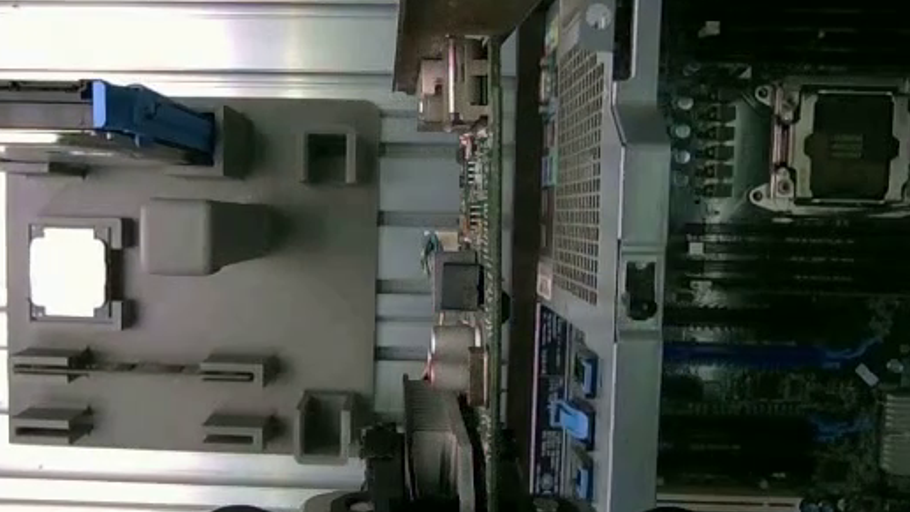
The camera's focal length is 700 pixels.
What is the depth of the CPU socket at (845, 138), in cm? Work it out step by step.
Physical size: about 7.3 cm
Edge pixels: (845, 78), (845, 213)
Size in the image = 213 - 78 = 135 px
Distance = focal length * physical size / size in the image = 700 * 7.3 / 135 = 37.9 cm
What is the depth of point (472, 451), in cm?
12.3
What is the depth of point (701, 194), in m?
0.378
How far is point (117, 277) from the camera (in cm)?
40.0
